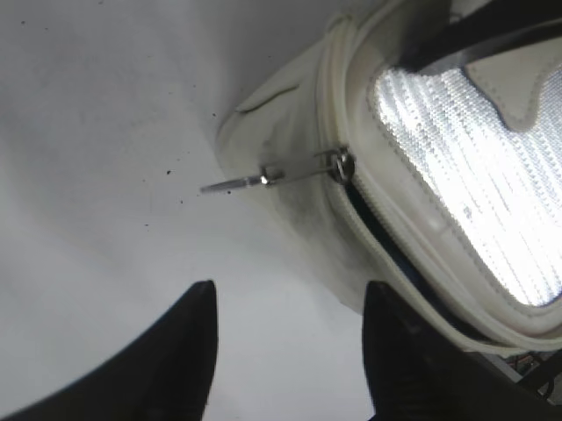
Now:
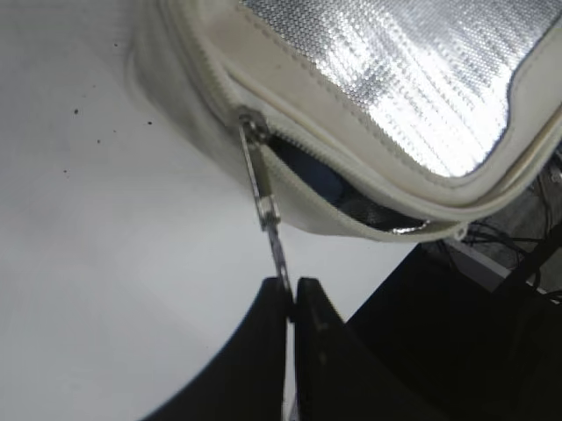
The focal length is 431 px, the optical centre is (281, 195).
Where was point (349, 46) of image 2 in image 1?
[457, 177]
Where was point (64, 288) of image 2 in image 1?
[119, 334]
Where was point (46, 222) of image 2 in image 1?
[118, 267]
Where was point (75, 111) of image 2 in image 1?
[168, 172]
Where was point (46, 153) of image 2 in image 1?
[134, 204]
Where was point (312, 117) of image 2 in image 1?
[421, 234]
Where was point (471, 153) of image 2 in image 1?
[548, 284]
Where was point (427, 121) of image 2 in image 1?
[513, 250]
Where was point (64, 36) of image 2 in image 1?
[173, 106]
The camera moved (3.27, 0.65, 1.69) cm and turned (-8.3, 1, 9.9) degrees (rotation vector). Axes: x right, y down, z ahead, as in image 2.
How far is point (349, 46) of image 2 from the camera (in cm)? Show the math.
Match in image 1: (457, 177)
Lens distortion: small
With the camera's turn undone = (457, 177) rotated by (8.3, -1, -9.9) degrees = (441, 84)
Disparity in x = 441 − 349 = 92 px
Pixels from centre = 441 − 281 = 160 px
Depth = (focal length × move right − pixels from centre × move ahead) ÷ disparity = (431 × 3.27 − 160 × 1.69) ÷ 92 = (1409.37 − 270.4) ÷ 92 = 1138.97 ÷ 92 = 12.4 cm
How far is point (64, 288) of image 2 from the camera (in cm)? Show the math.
Match in image 1: (119, 334)
Lens distortion: small
With the camera's turn undone = (119, 334) rotated by (8.3, -1, -9.9) degrees = (137, 294)
Disparity in x = 137 − 64 = 73 px
Pixels from centre = 137 − 281 = -144 px
Depth = (focal length × move right − pixels from centre × move ahead) ÷ disparity = (431 × 3.27 − (-144) × 1.69) ÷ 73 = (1409.37 − (-243.36)) ÷ 73 = 1652.73 ÷ 73 = 22.6 cm
